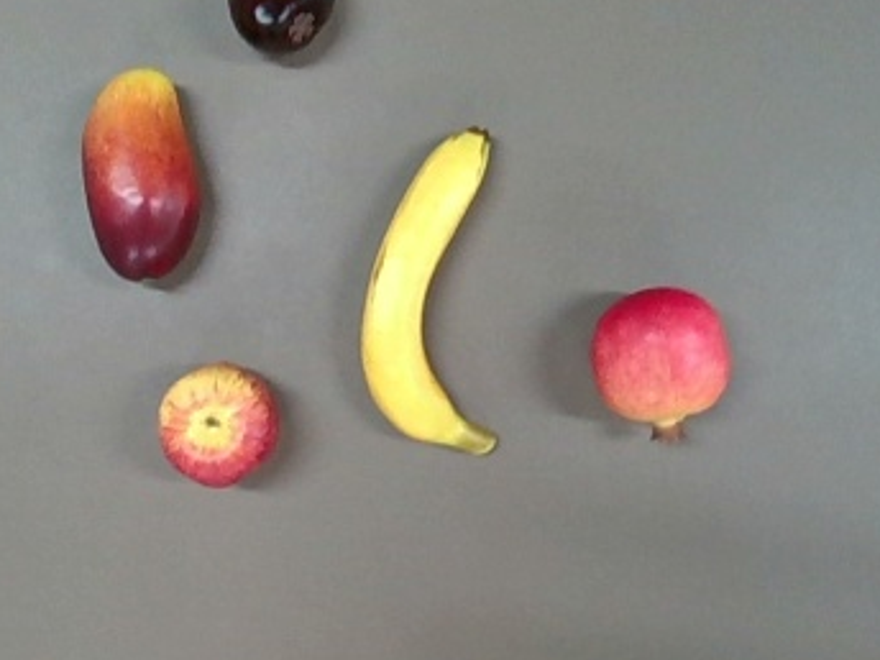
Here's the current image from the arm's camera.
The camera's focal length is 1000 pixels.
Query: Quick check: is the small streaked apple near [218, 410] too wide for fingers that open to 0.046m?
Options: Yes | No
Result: Yes
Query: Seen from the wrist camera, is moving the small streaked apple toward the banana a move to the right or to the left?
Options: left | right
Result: right
